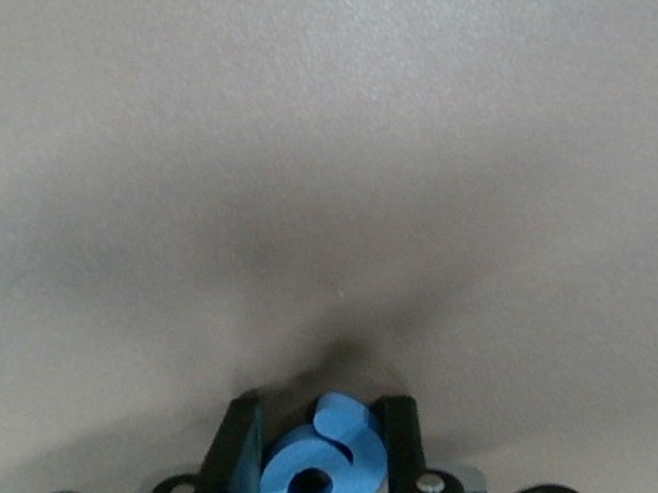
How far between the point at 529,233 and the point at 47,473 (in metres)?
0.132

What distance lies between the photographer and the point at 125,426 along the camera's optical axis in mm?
166

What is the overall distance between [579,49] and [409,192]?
0.165ft

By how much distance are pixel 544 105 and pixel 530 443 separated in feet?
0.272

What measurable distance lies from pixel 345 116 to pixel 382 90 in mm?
10

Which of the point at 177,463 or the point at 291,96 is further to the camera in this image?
the point at 177,463

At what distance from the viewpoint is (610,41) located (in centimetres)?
14.0

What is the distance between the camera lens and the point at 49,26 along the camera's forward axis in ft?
0.477

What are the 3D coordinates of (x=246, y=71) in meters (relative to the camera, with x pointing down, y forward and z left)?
(-0.040, 0.146, 0.018)

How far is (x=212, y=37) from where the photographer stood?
5.68 inches

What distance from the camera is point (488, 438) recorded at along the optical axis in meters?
0.162

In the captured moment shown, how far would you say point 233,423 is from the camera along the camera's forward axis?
0.495 feet

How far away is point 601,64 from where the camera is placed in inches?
5.56

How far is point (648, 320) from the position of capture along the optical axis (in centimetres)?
15.4

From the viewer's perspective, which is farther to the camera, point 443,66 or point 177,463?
point 177,463

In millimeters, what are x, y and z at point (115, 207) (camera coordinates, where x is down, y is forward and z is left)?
(-9, 154, 49)
